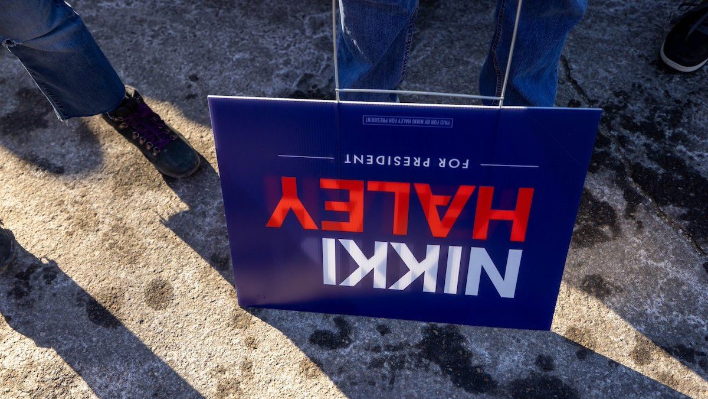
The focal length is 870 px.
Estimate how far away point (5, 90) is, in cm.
218.8
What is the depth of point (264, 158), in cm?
148.4
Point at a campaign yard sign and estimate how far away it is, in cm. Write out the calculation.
Location: (401, 207)
Endpoints: (223, 192), (574, 215)
Span in the image = sqrt((574 - 223)^2 + (215 - 192)^2) = 352 px
Actual span: about 61.1 cm
Distance from the camera = focal length * actual span / span in the image = 870 * 61.1 / 352 = 151.0 cm
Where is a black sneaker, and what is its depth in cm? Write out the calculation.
Location: (153, 136)
Endpoints: (120, 105), (193, 172)
Span in the image = sqrt((193 - 120)^2 + (172 - 105)^2) = 99 px
Actual span: about 22.5 cm
Distance from the camera = focal length * actual span / span in the image = 870 * 22.5 / 99 = 197.7 cm
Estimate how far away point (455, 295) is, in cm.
161.2
